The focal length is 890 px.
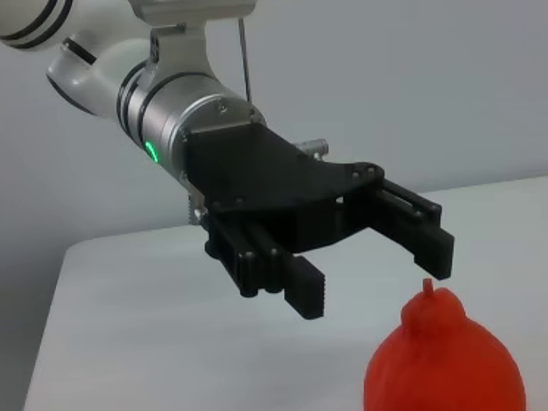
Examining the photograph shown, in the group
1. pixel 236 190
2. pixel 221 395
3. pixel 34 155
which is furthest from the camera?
pixel 34 155

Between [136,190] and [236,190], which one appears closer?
[236,190]

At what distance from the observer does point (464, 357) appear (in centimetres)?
43.3

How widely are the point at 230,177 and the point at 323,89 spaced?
0.458 meters

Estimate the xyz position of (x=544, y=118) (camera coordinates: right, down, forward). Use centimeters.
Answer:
(28.0, -9.0, 91.2)

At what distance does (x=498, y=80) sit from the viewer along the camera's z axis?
890 mm

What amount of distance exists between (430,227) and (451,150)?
0.521m

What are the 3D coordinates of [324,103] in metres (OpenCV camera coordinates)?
(0.050, -0.100, 0.867)

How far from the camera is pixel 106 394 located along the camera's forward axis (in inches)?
21.96

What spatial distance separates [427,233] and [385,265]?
326mm

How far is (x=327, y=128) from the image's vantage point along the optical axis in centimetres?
87.7

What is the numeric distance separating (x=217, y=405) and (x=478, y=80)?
492mm

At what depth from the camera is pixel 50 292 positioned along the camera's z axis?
2.857 ft

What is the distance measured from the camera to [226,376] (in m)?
0.564

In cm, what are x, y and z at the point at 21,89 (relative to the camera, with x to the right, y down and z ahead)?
(-22.6, -10.5, 80.9)

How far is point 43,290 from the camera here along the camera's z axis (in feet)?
2.854

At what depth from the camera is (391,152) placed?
2.941ft

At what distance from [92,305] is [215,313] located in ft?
0.341

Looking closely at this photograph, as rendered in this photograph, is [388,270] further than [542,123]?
No

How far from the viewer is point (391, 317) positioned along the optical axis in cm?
62.6

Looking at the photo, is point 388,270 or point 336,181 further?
point 388,270

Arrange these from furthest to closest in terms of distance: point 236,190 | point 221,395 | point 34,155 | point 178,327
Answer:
point 34,155 > point 178,327 > point 221,395 > point 236,190

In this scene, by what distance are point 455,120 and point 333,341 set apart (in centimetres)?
37.5
